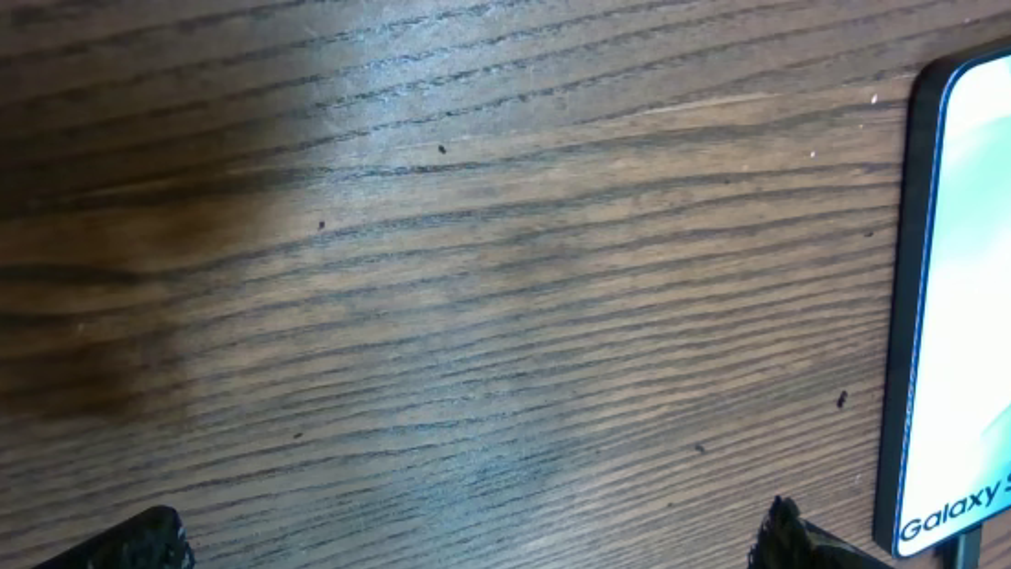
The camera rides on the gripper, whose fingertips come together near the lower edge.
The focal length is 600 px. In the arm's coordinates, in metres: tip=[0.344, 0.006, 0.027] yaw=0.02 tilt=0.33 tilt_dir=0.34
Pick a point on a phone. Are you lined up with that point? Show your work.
Phone: pixel (977, 391)
Going straight down, the gripper lands at: (424, 430)
Error right in the picture ≈ 0.167 m
Error up in the picture ≈ -0.012 m (measured parallel to the ground, though from here the point appears above the landing spot)
Picture right, in the arm's axes = (cos(yaw), sin(yaw)) = (cos(0.02), sin(0.02)) = (1.000, 0.020)
Picture up, in the arm's axes = (-sin(yaw), cos(yaw)) = (-0.020, 1.000)
Move = error right * picture right + error up * picture up = 0.167 * (1.000, 0.020) + (-0.012) * (-0.020, 1.000) = (0.167, -0.009) m
New position = tip + move = (0.344, 0.006) + (0.167, -0.009) = (0.511, -0.003) m
Distance to move = sqrt(0.167^2 + (-0.009)^2) = 0.167 m
Lined up (within 0.02 m)? 0.167 >= 0.02, so no
